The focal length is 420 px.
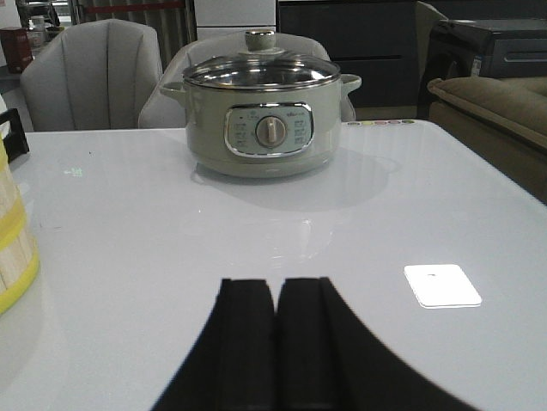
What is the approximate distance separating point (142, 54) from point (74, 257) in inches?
41.02

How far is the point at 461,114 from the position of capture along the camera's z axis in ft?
4.83

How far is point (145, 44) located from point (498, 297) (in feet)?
4.18

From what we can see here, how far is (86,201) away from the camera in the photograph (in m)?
0.57

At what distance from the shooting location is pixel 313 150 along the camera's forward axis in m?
0.60

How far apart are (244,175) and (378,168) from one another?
0.22 metres

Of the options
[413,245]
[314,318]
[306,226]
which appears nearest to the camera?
[314,318]

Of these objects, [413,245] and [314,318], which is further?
[413,245]

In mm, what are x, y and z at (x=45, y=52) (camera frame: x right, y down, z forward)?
(-734, -495, 1362)

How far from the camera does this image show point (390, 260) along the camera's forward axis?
17.21 inches

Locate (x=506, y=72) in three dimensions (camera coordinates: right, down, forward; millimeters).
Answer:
(910, -520, 1663)

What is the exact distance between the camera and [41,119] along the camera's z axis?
55.03 inches

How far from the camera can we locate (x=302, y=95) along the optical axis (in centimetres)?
55.8

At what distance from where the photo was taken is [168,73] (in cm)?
95.4

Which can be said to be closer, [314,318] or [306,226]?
[314,318]

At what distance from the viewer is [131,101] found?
4.578 feet

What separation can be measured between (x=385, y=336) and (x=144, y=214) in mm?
333

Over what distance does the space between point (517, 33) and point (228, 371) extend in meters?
1.92

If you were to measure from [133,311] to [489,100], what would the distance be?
4.334 feet

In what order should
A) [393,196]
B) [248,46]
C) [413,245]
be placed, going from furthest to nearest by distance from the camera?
[248,46], [393,196], [413,245]

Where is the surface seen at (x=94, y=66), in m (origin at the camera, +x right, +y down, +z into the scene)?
(-0.599, -0.463, 1.410)

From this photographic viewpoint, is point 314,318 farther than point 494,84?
No

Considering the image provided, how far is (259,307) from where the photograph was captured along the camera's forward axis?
108 mm
